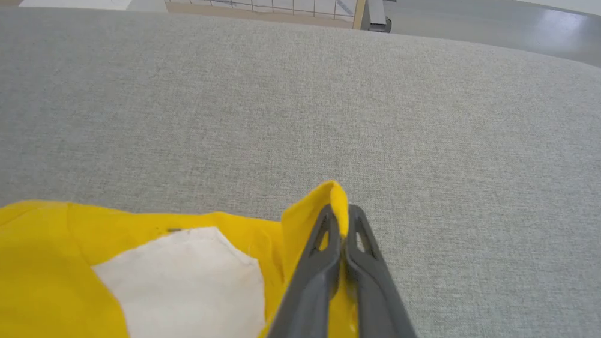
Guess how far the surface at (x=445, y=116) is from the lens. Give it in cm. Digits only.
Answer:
19
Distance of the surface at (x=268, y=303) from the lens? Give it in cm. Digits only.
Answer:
12
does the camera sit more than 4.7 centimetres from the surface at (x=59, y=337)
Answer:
Yep
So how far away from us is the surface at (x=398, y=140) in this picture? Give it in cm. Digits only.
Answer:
18
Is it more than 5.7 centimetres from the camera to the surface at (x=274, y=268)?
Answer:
Yep
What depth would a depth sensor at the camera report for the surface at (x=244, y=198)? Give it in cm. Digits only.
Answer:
16
